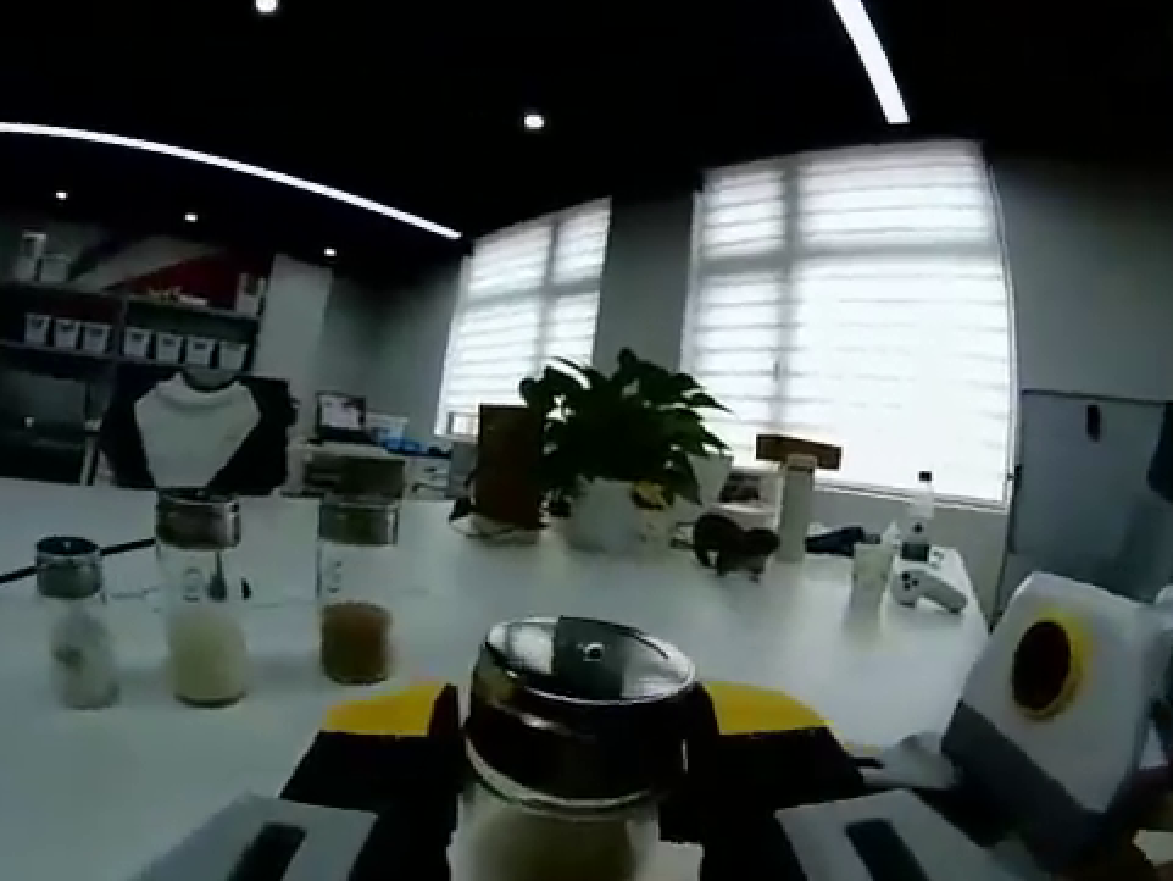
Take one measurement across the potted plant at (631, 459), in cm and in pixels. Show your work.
Actual size: about 32.3 cm
Edge pixels: (616, 369), (647, 545)
Size in pixels = sqrt((647 - 616)^2 + (545 - 369)^2) = 179 px
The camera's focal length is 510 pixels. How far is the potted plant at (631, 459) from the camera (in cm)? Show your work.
Depth = focal length * actual size / size in pixels = 510 * 32.3 / 179 = 92.0 cm
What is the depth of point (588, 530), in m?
0.89
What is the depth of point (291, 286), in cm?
431.6
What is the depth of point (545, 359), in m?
3.44
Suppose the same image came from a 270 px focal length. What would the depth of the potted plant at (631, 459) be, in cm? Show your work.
Depth = focal length * actual size / size in pixels = 270 * 32.3 / 179 = 48.7 cm
